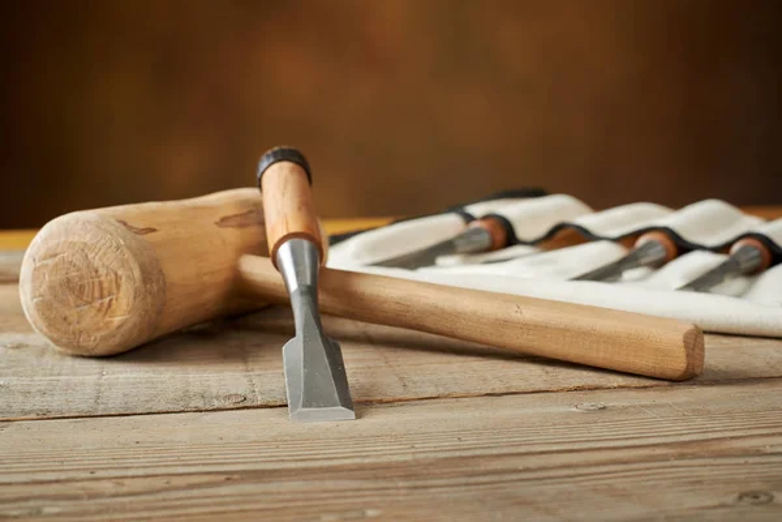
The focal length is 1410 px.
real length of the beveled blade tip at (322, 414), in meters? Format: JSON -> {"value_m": 0.030}
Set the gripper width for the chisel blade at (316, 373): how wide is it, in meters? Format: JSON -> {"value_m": 0.028}
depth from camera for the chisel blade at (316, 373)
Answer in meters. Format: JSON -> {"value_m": 0.661}
